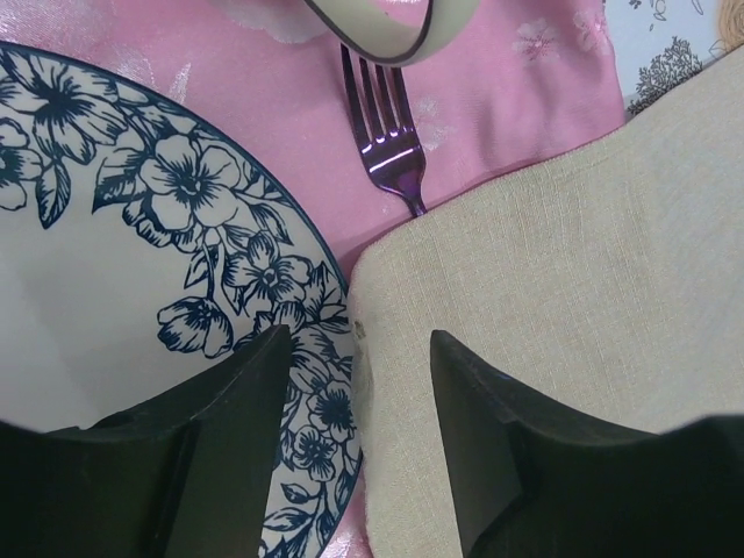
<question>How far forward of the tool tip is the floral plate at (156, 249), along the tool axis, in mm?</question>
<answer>18 millimeters</answer>
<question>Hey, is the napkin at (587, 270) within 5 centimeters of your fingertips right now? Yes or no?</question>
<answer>No</answer>
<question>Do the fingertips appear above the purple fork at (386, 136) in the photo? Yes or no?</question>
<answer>No</answer>
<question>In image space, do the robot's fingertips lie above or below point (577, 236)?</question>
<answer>Below</answer>
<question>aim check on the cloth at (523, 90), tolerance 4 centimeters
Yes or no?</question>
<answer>No</answer>
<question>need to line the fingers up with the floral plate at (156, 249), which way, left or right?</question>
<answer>Left</answer>
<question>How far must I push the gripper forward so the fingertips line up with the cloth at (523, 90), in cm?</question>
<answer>8.7 centimeters</answer>
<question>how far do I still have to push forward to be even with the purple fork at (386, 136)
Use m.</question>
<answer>0.065 meters</answer>
